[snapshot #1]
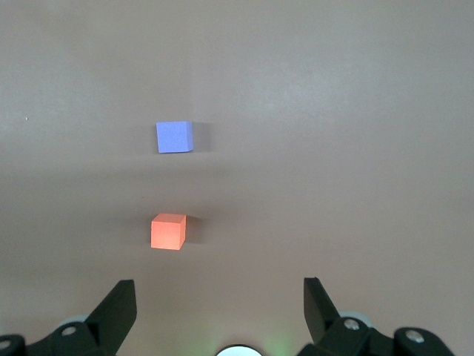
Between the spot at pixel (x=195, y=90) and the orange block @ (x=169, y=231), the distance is 304 millimeters.
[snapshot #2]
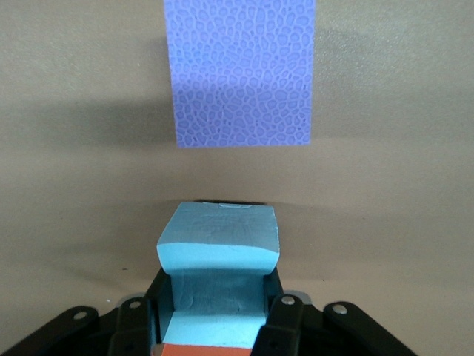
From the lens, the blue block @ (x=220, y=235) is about 158 millimeters away.
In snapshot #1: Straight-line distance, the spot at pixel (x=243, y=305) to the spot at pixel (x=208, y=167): 352 millimeters.
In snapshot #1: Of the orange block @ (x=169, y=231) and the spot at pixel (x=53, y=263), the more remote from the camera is the spot at pixel (x=53, y=263).
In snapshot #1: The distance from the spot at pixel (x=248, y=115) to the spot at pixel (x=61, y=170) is 443 millimeters.
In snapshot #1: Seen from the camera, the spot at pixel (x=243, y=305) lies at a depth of 701 millimeters.
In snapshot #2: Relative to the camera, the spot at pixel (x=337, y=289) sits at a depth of 207 millimeters.
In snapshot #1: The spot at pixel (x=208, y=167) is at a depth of 635 millimeters.
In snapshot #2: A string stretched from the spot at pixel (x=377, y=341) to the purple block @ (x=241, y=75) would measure 105 millimeters.
